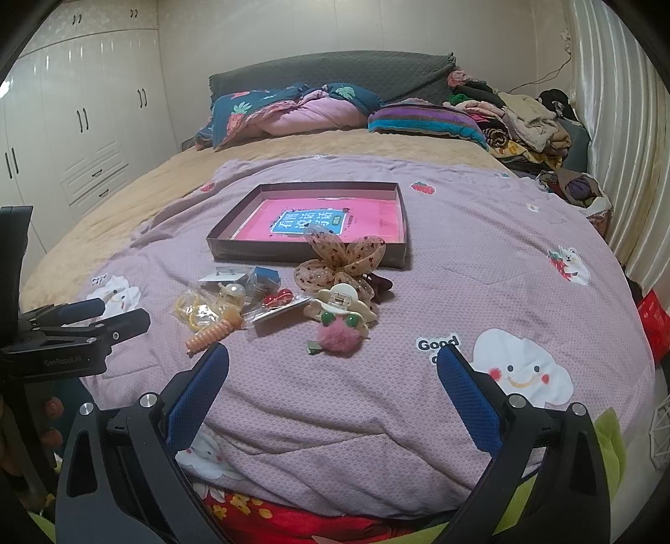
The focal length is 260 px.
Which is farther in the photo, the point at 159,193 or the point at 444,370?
the point at 159,193

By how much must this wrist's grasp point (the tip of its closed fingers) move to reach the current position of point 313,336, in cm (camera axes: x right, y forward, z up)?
(-2.2, 14.0, -2.9)

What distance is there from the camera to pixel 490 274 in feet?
1.019

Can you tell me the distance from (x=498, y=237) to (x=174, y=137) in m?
3.219

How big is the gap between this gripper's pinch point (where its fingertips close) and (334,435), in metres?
0.123

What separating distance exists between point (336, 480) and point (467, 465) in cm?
11.5

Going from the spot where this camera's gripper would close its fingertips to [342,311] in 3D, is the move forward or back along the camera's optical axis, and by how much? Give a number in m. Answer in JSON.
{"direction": "forward", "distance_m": 0.122}

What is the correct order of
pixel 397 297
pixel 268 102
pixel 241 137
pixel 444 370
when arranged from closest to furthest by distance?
pixel 444 370
pixel 397 297
pixel 268 102
pixel 241 137

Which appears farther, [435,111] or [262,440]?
[435,111]

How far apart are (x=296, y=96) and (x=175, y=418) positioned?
5.201 feet

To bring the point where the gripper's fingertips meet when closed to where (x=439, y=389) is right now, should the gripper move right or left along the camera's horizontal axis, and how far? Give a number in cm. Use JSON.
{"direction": "right", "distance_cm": 9.8}

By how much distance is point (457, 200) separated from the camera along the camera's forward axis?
48.3 centimetres

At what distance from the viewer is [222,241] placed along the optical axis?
365 mm

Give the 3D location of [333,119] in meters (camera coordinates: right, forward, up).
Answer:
(0.005, 1.237, 0.864)

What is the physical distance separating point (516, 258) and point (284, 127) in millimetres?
1319

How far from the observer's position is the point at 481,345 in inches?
9.21

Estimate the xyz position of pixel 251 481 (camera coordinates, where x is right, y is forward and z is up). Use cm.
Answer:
(-7.9, 18.2, -20.1)

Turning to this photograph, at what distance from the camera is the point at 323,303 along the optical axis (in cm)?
26.4

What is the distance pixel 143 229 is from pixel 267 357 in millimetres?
490

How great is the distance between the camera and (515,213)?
437 millimetres

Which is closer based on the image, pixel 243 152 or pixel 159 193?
pixel 159 193

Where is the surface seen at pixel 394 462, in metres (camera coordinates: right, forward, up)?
(0.054, 0.175, -0.163)

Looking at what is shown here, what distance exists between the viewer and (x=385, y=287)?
0.973 feet

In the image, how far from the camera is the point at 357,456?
183 mm

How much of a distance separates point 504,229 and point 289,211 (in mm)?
418

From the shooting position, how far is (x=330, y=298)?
0.267 metres

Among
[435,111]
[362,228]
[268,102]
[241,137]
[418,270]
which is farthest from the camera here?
[241,137]
